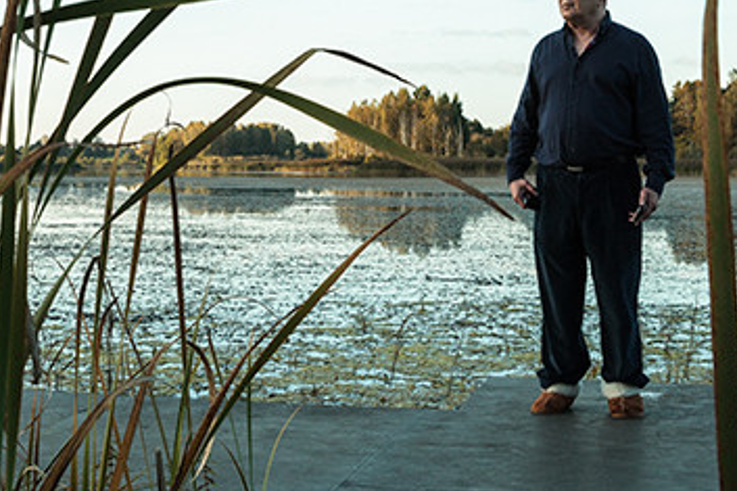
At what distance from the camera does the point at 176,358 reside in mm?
5893

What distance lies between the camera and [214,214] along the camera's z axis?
62.1 feet

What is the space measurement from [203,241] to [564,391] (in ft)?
30.1

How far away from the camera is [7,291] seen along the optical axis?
34.4 inches

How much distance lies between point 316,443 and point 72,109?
8.75 ft

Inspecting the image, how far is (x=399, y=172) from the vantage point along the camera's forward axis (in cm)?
4080

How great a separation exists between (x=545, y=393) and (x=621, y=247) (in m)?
0.56

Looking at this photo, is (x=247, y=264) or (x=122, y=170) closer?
(x=122, y=170)

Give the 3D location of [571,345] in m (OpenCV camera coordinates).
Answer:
(0.65, 0.32, 4.22)

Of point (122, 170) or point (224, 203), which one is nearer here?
point (122, 170)

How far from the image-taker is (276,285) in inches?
346

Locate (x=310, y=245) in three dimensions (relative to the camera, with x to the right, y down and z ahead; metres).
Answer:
(-0.57, 0.00, 12.38)

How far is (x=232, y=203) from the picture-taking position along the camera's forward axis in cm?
2289

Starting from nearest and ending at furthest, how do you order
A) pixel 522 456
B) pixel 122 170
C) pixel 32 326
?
1. pixel 32 326
2. pixel 122 170
3. pixel 522 456

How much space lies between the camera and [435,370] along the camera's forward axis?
5.54 metres

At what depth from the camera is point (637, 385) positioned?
408 cm

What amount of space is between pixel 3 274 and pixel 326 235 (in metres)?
13.0

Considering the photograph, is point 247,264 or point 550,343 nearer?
point 550,343

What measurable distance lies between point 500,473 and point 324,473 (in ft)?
1.40

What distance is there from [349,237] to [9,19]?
12820 mm

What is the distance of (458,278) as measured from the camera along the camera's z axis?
974 cm

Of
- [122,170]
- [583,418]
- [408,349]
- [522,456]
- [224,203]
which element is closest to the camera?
[122,170]

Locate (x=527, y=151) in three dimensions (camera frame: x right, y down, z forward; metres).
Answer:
(0.58, -0.35, 4.71)
